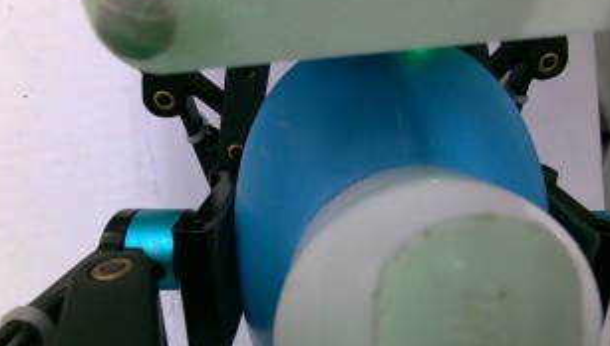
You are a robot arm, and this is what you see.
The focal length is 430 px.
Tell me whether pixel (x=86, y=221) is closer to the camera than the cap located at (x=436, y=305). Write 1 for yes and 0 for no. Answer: 0
